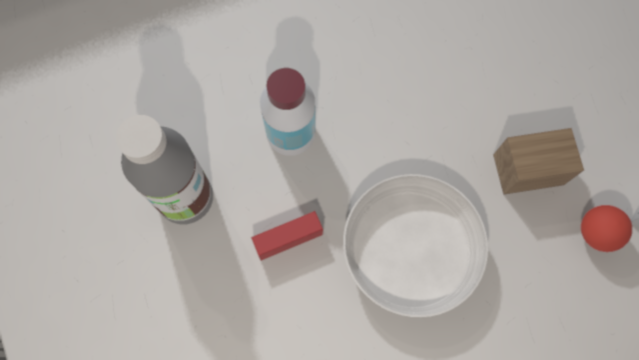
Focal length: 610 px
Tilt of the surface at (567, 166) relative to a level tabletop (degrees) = 1
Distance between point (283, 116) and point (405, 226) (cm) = 14.6
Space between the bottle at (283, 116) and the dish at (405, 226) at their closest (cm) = 6.9
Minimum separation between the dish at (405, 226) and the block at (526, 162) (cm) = 4.0
